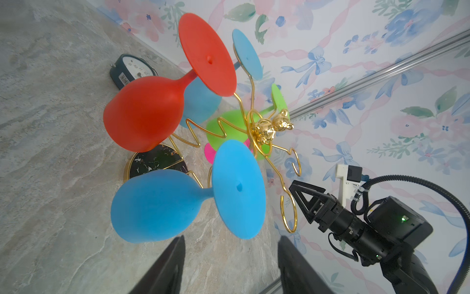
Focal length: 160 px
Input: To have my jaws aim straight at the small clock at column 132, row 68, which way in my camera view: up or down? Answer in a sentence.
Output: In my own camera frame, to point at the small clock at column 132, row 68 I have to go up.
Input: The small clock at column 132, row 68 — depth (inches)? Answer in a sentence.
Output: The z-distance from the camera to the small clock at column 132, row 68 is 14.7 inches.
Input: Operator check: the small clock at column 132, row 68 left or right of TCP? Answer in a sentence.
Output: To grasp the small clock at column 132, row 68, the jaws have to slide left.
